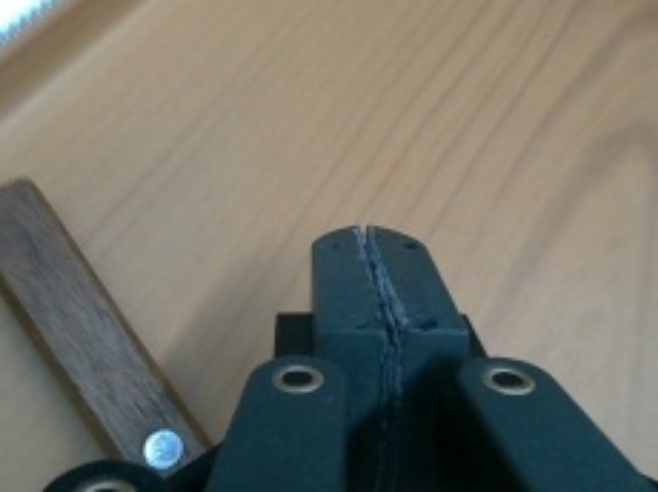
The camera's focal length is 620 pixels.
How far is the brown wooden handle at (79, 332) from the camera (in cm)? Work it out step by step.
Physical size ≈ 1.5 cm
Endpoints: (43, 356), (115, 309)
Size in pixels = sqrt((115 - 43)^2 + (356 - 309)^2) = 86 px
Distance = focal length * physical size / size in pixels = 620 * 1.5 / 86 = 10.8 cm
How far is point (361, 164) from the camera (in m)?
0.154
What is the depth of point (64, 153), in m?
0.138
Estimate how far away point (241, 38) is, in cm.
16.7
